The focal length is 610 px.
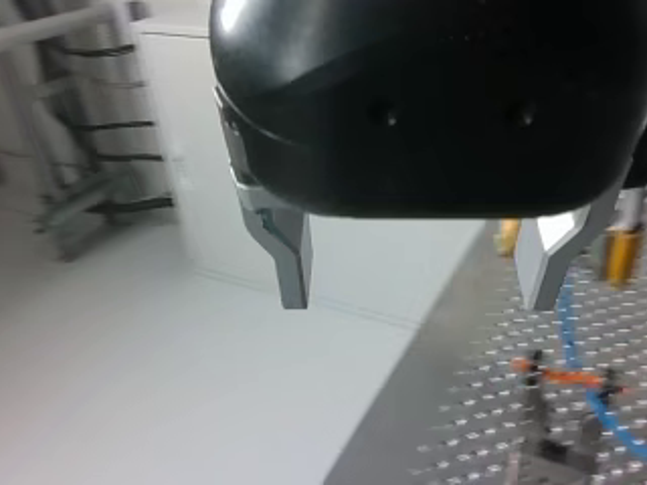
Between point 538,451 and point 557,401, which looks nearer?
point 538,451

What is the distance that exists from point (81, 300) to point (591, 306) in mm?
1606

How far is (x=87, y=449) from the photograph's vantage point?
135.0cm

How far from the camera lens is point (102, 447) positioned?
4.430 feet

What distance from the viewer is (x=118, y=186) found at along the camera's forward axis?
2.12 metres

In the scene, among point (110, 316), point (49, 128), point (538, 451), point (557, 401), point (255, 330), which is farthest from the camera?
point (49, 128)

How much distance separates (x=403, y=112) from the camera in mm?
80

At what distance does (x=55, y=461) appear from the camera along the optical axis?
4.363 ft

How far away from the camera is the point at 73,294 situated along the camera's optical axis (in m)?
1.86

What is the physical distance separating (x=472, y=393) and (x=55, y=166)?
1808mm

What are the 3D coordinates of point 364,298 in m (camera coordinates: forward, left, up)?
(1.632, -0.110, -0.149)

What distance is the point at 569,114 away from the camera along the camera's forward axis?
7.9 cm

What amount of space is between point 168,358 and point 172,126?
0.60 m

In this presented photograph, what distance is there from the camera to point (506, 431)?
1.336ft

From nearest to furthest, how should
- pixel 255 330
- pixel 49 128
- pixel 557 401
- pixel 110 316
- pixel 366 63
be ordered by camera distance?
pixel 366 63 → pixel 557 401 → pixel 255 330 → pixel 110 316 → pixel 49 128

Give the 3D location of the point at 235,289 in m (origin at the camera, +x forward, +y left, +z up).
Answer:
(1.821, 0.256, -0.140)

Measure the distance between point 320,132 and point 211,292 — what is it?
177.0cm

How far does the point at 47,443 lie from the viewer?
1375 mm

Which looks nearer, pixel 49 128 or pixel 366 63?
pixel 366 63

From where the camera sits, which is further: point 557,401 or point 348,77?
point 557,401

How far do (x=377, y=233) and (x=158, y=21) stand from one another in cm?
73.2

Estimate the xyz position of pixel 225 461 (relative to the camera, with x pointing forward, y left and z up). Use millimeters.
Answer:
(1287, 202, -455)

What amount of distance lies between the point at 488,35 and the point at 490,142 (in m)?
0.01
